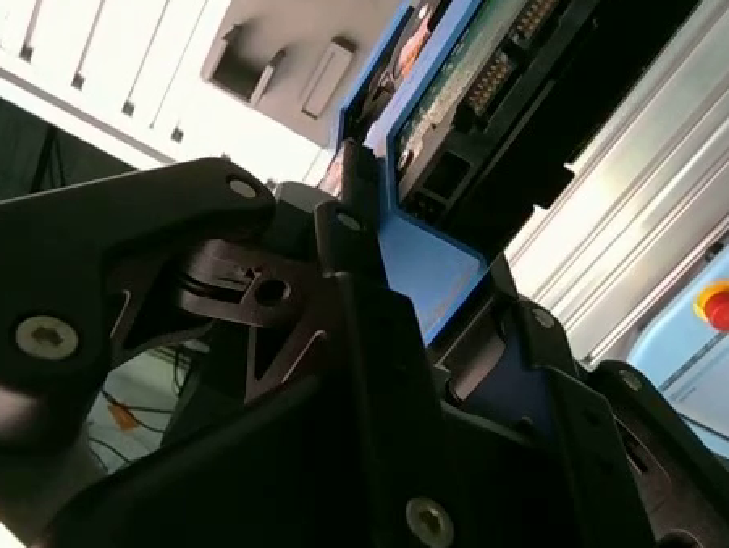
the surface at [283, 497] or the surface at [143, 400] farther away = the surface at [143, 400]
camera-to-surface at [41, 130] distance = 52.9 in
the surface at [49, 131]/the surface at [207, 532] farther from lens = the surface at [49, 131]
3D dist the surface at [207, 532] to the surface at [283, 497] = 0.4 in
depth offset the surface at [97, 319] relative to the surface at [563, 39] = -1.7 in
